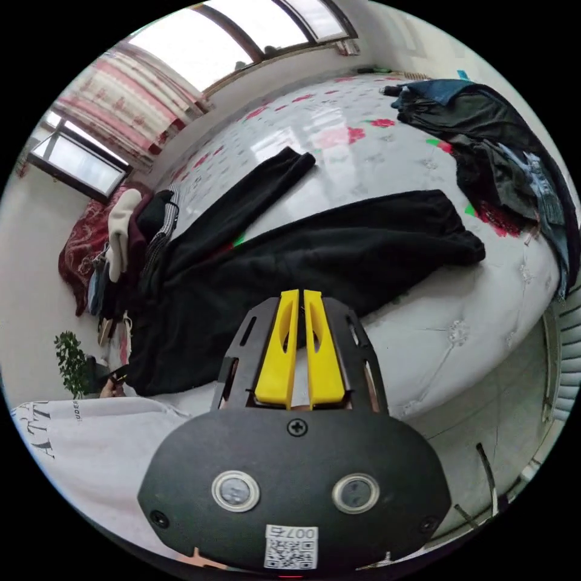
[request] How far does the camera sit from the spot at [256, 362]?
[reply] Around 7.2 centimetres.
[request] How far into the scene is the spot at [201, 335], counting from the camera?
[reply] The camera is 31.4 centimetres from the spot at [201, 335].
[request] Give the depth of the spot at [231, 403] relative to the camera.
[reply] 5.6 centimetres from the camera.
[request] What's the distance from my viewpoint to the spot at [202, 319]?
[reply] Roughly 32.3 centimetres from the viewpoint.
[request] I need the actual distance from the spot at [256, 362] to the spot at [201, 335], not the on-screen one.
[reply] They're about 29.9 centimetres apart.
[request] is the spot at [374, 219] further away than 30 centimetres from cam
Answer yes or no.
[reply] No
